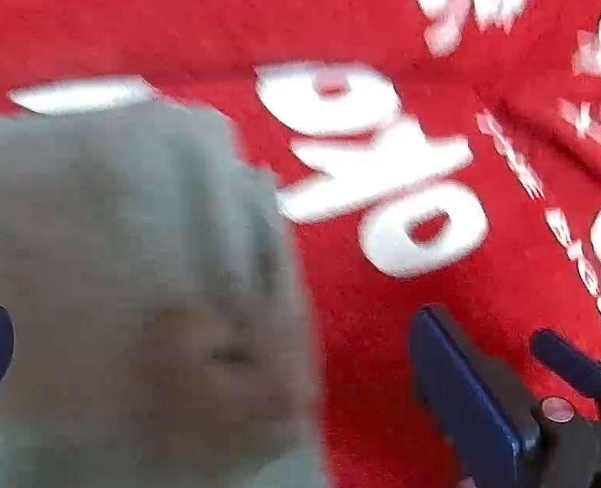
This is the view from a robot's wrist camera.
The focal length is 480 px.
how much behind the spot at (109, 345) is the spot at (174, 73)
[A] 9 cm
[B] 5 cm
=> A
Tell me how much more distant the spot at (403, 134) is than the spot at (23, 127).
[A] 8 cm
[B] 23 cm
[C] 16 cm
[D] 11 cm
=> D
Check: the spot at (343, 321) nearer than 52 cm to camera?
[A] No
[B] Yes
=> B
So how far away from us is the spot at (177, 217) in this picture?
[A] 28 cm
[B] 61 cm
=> A
